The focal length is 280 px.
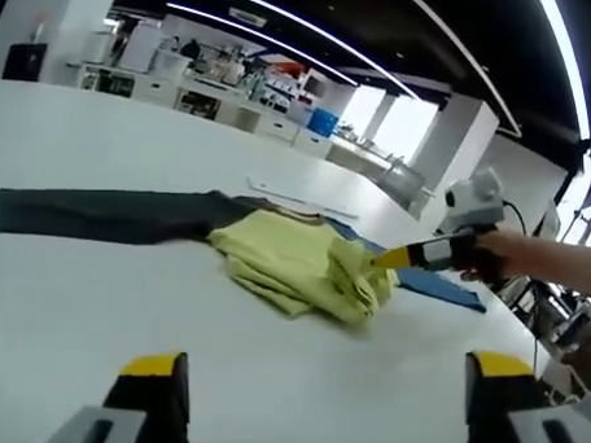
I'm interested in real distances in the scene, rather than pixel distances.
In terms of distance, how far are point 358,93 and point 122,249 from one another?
6988mm

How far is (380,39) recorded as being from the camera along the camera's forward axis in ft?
12.406

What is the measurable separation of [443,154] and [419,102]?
184.6cm

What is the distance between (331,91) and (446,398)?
693.0 centimetres

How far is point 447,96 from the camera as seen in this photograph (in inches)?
173.18

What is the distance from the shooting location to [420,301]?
436 millimetres

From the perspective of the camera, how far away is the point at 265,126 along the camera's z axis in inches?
94.07

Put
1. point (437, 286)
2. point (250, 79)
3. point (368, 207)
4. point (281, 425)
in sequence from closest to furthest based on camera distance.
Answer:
point (281, 425)
point (437, 286)
point (368, 207)
point (250, 79)

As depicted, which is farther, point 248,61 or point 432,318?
point 248,61

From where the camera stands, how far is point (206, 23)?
4832 mm

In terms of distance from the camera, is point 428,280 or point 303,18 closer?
point 428,280

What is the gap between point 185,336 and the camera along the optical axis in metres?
0.201

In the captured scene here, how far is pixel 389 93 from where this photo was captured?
5738 millimetres

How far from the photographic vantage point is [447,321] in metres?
0.404

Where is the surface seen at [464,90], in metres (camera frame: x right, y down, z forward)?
(2.878, -2.411, 3.726)

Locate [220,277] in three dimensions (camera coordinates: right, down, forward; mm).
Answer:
(-82, 60, 287)

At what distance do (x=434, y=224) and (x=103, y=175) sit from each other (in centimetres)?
495.0

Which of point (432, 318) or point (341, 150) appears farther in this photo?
point (341, 150)

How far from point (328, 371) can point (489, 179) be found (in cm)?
29.5

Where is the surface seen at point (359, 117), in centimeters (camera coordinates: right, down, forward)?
(151.8, -259.4, 625.3)

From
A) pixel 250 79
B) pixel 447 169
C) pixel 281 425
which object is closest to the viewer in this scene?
pixel 281 425

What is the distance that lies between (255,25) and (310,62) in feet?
5.528

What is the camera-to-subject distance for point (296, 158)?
3.276ft
